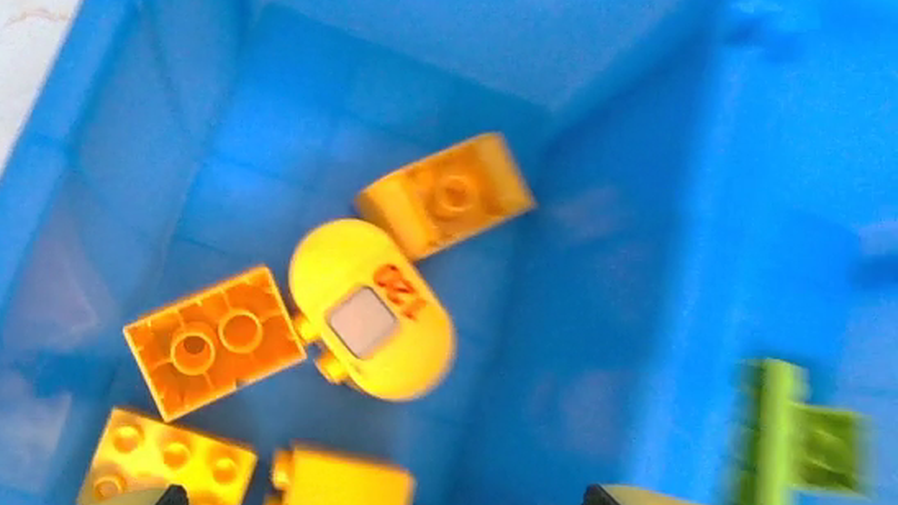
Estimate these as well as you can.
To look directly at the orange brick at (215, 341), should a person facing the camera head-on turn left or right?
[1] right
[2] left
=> 1
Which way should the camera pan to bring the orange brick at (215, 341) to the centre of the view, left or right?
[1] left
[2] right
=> 1
